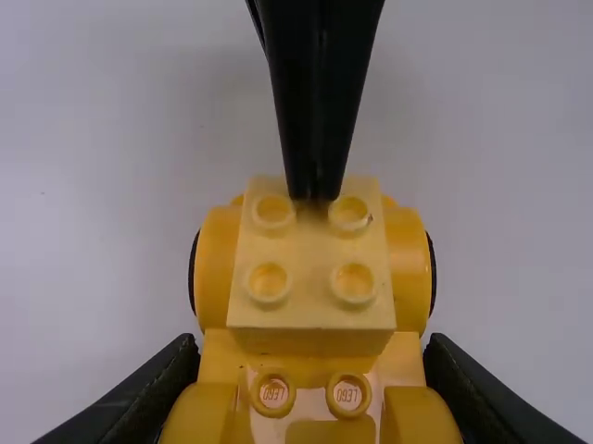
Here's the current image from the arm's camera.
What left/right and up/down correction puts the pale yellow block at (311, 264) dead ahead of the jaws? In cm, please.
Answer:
0.1 cm right, then 3.2 cm up.
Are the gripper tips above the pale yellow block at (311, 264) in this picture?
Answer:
No.
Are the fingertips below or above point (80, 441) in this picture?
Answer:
Above.
